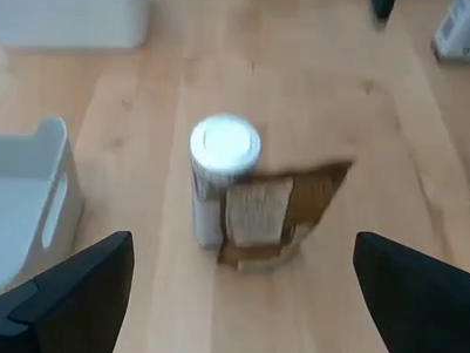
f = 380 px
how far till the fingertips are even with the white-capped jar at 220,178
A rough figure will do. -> About 12 centimetres.
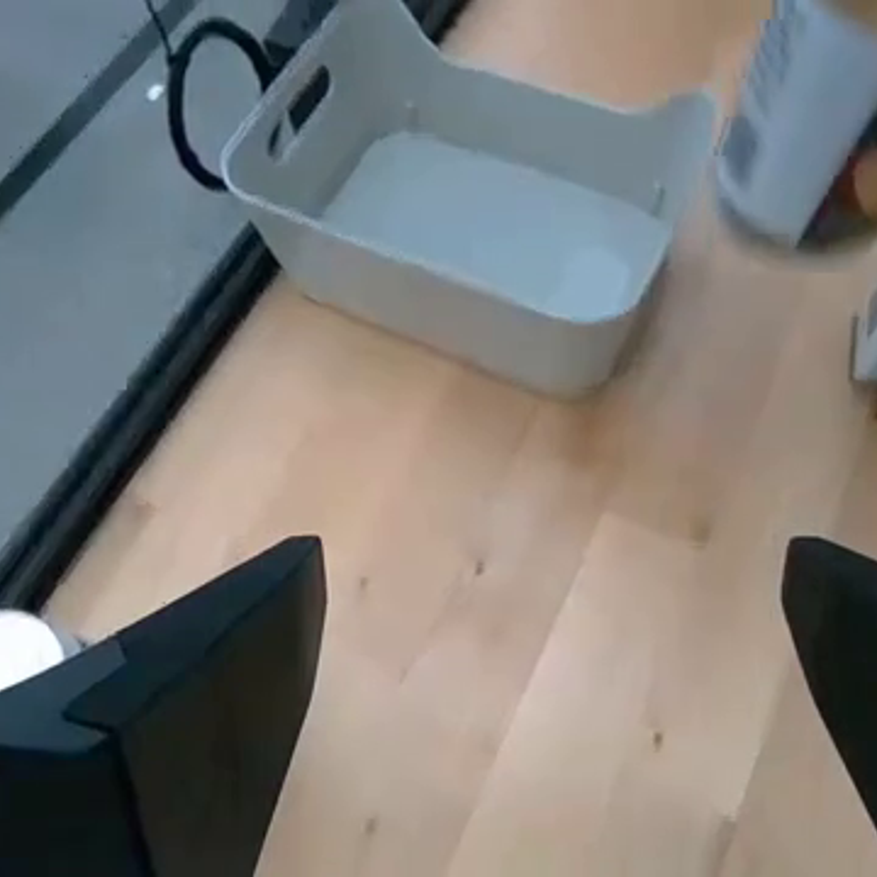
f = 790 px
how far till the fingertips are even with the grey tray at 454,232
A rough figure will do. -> About 34 centimetres.
